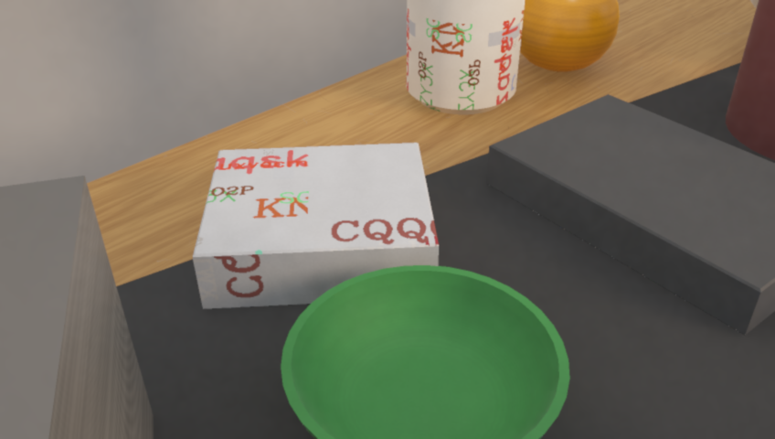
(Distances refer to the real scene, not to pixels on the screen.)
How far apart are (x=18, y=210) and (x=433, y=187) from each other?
205mm

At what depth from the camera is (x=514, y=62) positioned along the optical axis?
402 millimetres

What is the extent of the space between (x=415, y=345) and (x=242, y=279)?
0.068 meters

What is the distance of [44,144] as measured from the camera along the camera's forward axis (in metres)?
0.528

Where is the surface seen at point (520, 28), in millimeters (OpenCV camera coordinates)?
(71, -102, 395)

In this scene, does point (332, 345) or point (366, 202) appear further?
point (366, 202)

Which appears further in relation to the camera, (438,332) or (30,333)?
(438,332)

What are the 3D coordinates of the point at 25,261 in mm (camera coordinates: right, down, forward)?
(-77, 9, 156)

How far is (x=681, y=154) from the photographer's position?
32.7 centimetres

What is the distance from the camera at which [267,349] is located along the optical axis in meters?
0.260

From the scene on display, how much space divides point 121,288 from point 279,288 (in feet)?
0.216

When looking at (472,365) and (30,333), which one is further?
(472,365)

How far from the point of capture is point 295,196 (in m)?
0.293

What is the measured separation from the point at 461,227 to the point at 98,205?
0.547 feet

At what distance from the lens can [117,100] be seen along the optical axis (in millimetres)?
554

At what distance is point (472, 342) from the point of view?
0.252 metres

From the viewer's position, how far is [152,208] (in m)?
0.336

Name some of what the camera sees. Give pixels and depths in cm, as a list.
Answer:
- bowl (424, 359): 25.0 cm
